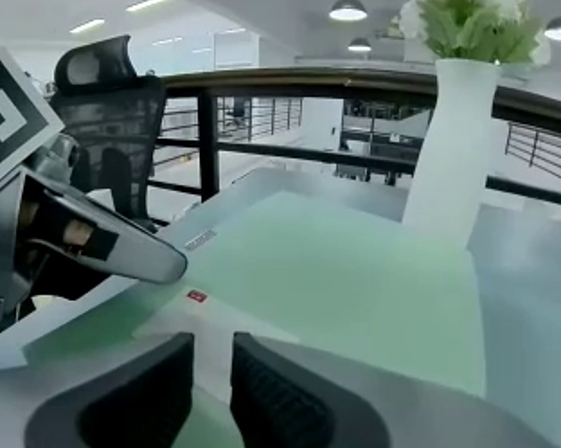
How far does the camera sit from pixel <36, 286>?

Pixel <36, 286> sits 15.6 cm from the camera.

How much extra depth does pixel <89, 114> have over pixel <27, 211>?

Pixel <89, 114> is farther from the camera than pixel <27, 211> by 63.1 cm.

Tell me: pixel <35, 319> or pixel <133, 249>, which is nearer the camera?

Depth-wise, of pixel <35, 319> and pixel <133, 249>, the nearer is pixel <133, 249>.

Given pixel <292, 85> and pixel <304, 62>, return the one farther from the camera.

Of pixel <292, 85> and pixel <304, 62>, the camera is farther from pixel <304, 62>.

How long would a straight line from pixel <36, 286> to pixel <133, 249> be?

Between pixel <36, 286> and pixel <133, 249>, the distance is 9.9 cm.

